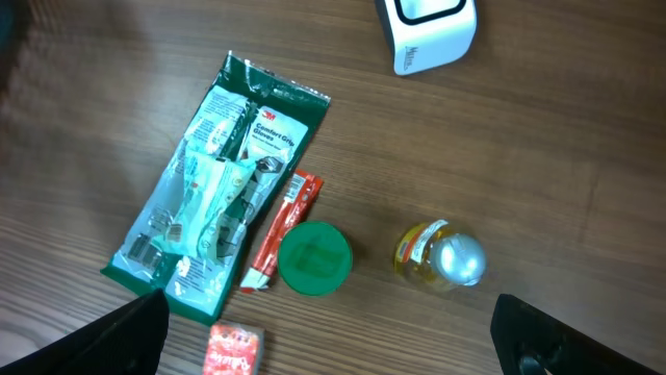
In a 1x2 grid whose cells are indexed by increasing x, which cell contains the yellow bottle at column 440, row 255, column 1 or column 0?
column 1

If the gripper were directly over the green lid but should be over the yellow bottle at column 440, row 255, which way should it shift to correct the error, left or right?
right

